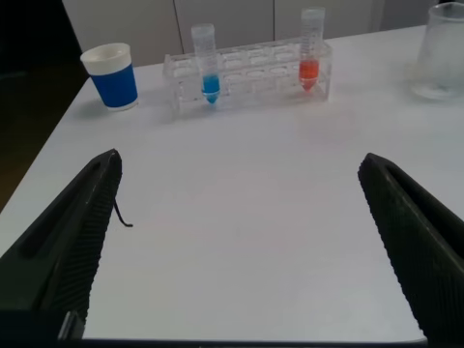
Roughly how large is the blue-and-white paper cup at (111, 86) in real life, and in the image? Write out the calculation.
Actual size ≈ 10.5 cm
Edge pixels: (103, 46), (116, 110)
Size in pixels = √((116 - 103)² + (110 - 46)²) = 65 px
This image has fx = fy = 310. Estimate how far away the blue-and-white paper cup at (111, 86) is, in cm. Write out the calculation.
Depth = focal length × actual size / size in pixels = 310 × 10.5 / 65 = 50.1 cm
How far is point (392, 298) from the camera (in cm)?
23.9
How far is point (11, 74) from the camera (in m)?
2.970
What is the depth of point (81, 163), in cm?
42.5
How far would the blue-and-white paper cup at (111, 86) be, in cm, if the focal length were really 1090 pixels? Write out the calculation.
Depth = focal length × actual size / size in pixels = 1090 × 10.5 / 65 = 176.1 cm
